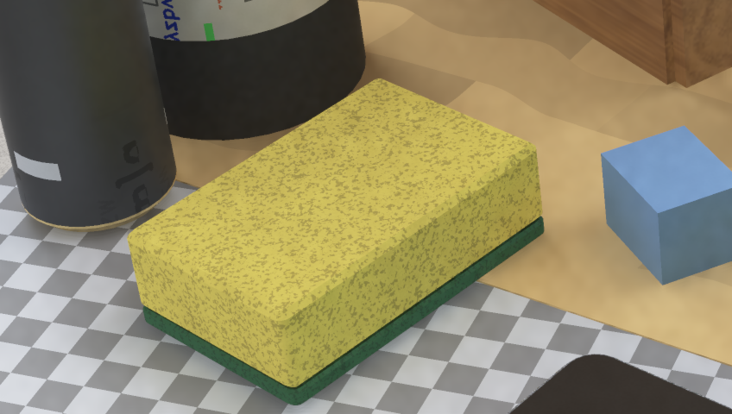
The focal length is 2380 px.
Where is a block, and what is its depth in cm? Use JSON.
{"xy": [670, 203], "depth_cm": 71.1}
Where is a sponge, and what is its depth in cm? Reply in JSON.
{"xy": [337, 238], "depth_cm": 70.6}
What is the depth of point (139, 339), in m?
0.735
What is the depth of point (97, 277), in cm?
76.5
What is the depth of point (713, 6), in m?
0.803
